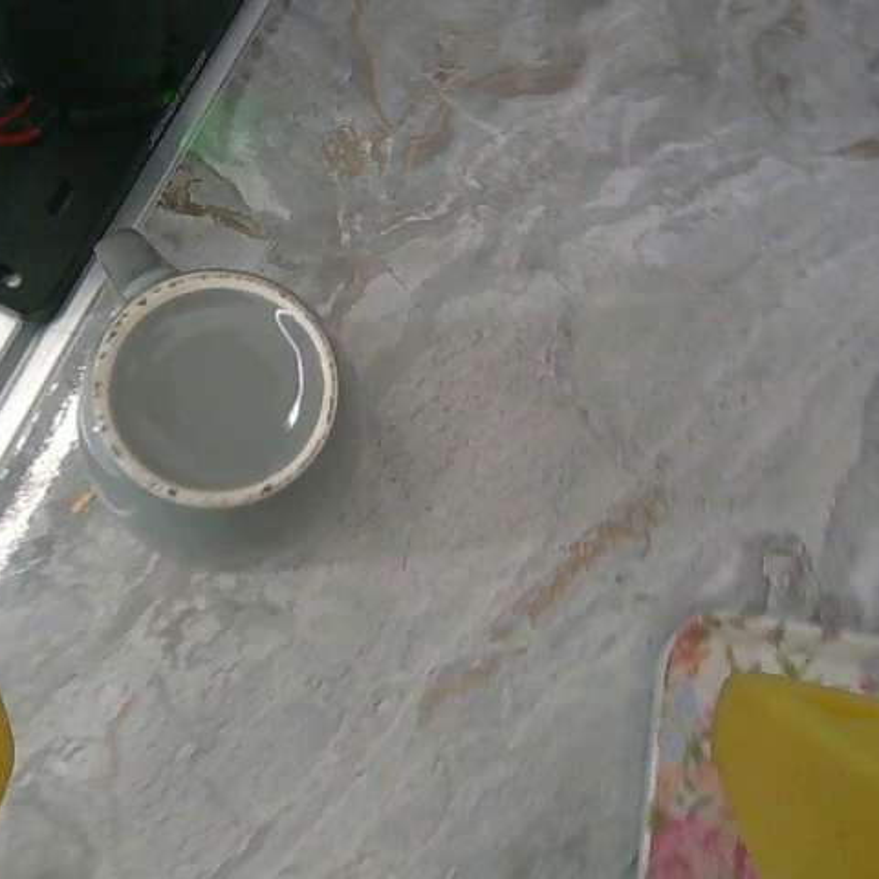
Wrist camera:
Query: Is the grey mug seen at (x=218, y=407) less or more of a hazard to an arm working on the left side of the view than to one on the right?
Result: More
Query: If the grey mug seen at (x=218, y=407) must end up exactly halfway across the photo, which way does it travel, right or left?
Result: Right
